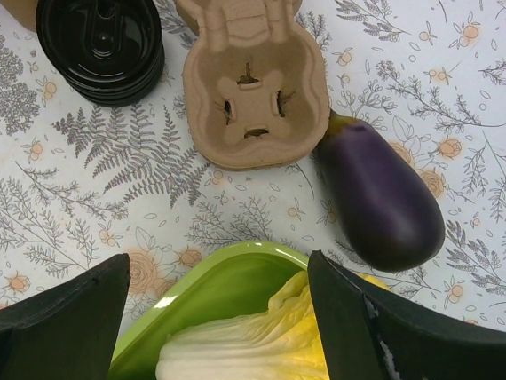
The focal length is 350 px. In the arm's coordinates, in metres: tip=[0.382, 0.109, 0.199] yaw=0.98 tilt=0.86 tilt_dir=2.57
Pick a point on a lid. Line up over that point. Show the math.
Lid: at (102, 43)
Going straight down, the gripper lands at: (227, 234)
Error right in the image ≈ -0.097 m
Error up in the image ≈ 0.155 m
Image right, in the arm's axes = (cos(yaw), sin(yaw)) = (cos(0.98), sin(0.98)) = (0.557, 0.830)
Image up, in the arm's axes = (-sin(yaw), cos(yaw)) = (-0.830, 0.557)
Move = error right * image right + error up * image up = -0.097 * (0.557, 0.830) + 0.155 * (-0.830, 0.557) = (-0.183, 0.006) m
Goal = tip + move = (0.382, 0.109) + (-0.183, 0.006) = (0.199, 0.115) m
Length of the move = sqrt((-0.183)^2 + 0.006^2) = 0.183 m
Lined up before the move (within 0.02 m)? 0.183 >= 0.02, so no
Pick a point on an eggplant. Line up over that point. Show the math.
Eggplant: at (388, 212)
Going straight down, the gripper lands at: (227, 234)
Error right in the image ≈ 0.122 m
Error up in the image ≈ 0.021 m
Image right, in the arm's axes = (cos(yaw), sin(yaw)) = (cos(0.98), sin(0.98)) = (0.557, 0.830)
Image up, in the arm's axes = (-sin(yaw), cos(yaw)) = (-0.830, 0.557)
Move = error right * image right + error up * image up = 0.122 * (0.557, 0.830) + 0.021 * (-0.830, 0.557) = (0.051, 0.113) m
Goal = tip + move = (0.382, 0.109) + (0.051, 0.113) = (0.433, 0.222) m
Length of the move = sqrt(0.051^2 + 0.113^2) = 0.124 m
Lined up before the move (within 0.02 m)? 0.124 >= 0.02, so no
